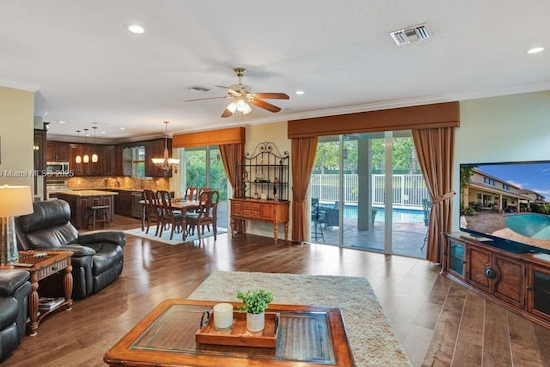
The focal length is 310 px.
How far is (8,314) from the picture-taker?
2360 mm

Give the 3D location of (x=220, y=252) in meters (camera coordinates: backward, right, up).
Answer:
(-5.65, -1.00, -1.25)

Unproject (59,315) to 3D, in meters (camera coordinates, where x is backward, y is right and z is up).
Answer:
(-3.15, -2.19, -1.34)

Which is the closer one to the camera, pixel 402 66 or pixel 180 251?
pixel 402 66

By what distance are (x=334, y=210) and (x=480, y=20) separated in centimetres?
426

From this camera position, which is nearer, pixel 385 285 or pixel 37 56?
pixel 37 56

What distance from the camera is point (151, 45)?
2834 mm

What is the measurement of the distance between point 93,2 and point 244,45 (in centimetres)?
124

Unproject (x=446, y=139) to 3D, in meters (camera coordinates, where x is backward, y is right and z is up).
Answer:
(-4.83, 2.66, 0.69)

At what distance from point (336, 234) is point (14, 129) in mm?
5455

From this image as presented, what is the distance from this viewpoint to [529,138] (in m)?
4.22

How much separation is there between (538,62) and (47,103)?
703 centimetres

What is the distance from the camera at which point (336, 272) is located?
4.57 metres

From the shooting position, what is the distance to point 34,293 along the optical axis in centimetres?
282

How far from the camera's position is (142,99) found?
499 centimetres

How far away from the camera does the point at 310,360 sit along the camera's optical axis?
171 cm

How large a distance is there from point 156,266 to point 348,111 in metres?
4.20

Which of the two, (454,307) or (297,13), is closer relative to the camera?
(297,13)

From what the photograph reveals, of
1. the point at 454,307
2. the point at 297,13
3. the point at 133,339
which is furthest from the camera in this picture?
the point at 454,307

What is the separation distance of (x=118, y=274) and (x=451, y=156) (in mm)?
5145

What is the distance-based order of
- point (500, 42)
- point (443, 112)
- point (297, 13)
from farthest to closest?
1. point (443, 112)
2. point (500, 42)
3. point (297, 13)

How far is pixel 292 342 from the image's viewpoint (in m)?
1.89

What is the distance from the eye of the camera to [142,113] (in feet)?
20.2
